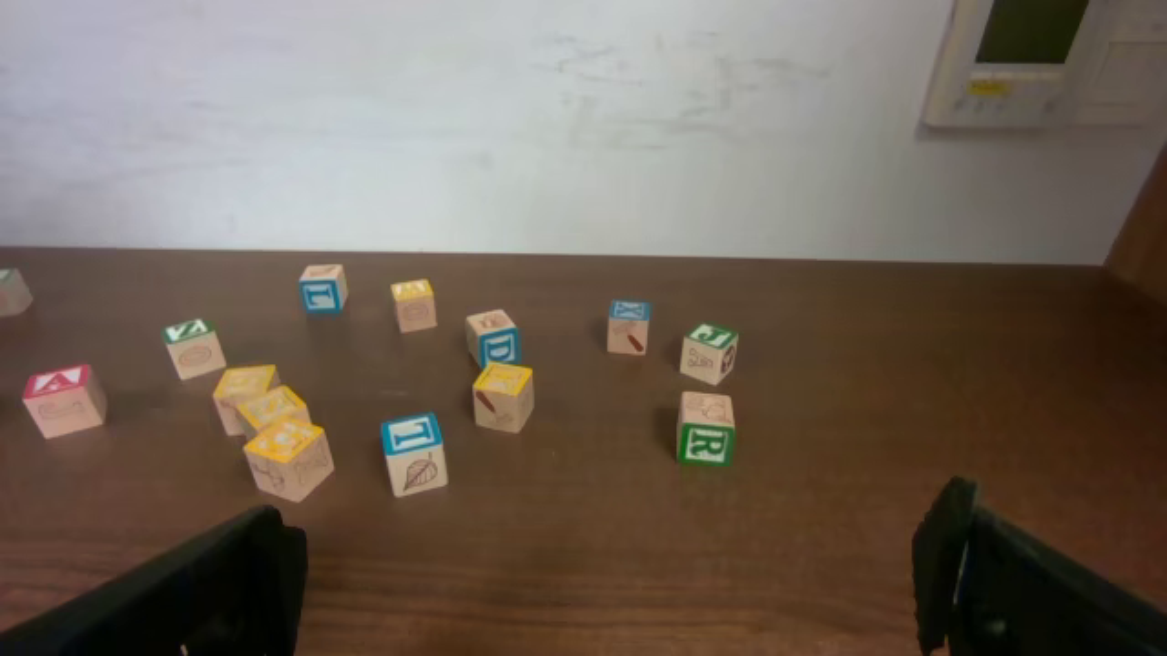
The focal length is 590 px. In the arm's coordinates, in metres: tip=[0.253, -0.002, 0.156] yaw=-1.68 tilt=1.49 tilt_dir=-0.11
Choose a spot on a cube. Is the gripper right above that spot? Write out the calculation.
Cube: pixel (411, 436)
Spot straight below the gripper: below the image
Error right in the image ≈ -0.093 m
Error up in the image ≈ 0.186 m
Image right, in the arm's axes = (cos(yaw), sin(yaw)) = (cos(-1.68), sin(-1.68)) = (-0.109, -0.994)
Image up, in the arm's axes = (-sin(yaw), cos(yaw)) = (0.994, -0.109)
Move = error right · image right + error up · image up = -0.093 · (-0.109, -0.994) + 0.186 · (0.994, -0.109) = (0.195, 0.072) m
Goal = tip + move = (0.253, -0.002) + (0.195, 0.072) = (0.448, 0.070) m
Length of the move = √(0.195² + 0.072²) = 0.208 m
Lined up (within 0.02 m)? 0.208 ≥ 0.02, so no
